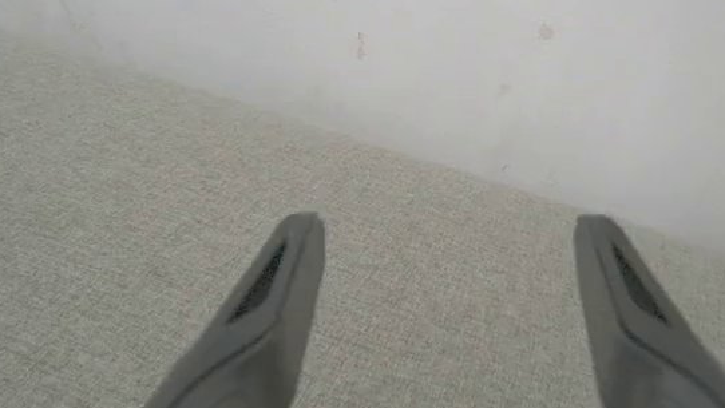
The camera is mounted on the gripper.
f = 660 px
[request] What's nearer the camera in this picture, the spot at pixel (637, 341) or the spot at pixel (130, 315)?
[reply] The spot at pixel (637, 341)
[request] What's nearer the camera in this picture, the spot at pixel (52, 282) or the spot at pixel (190, 27)?
[reply] The spot at pixel (52, 282)
[request] What's nearer the camera in this picture, the spot at pixel (28, 333) or the spot at pixel (637, 71)?
[reply] The spot at pixel (28, 333)
[request] Find out if the spot at pixel (589, 118) is farther than 710 mm from the camera
[reply] No
